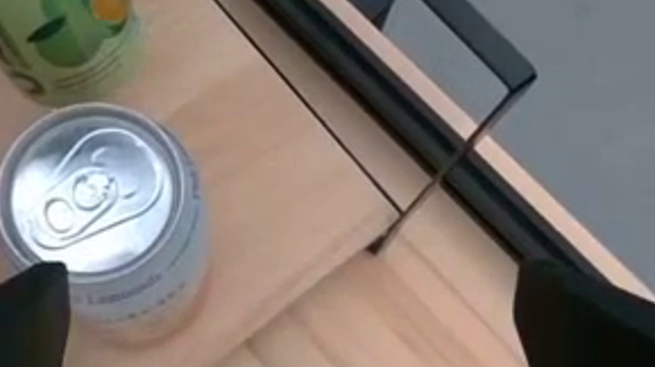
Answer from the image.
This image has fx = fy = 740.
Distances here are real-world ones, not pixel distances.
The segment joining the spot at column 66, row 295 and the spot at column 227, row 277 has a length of 0.23 m.
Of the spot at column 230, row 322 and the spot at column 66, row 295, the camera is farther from the spot at column 230, row 322.
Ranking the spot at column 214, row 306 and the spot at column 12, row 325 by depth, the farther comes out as the spot at column 214, row 306.
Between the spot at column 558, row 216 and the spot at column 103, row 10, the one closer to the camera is the spot at column 103, row 10.
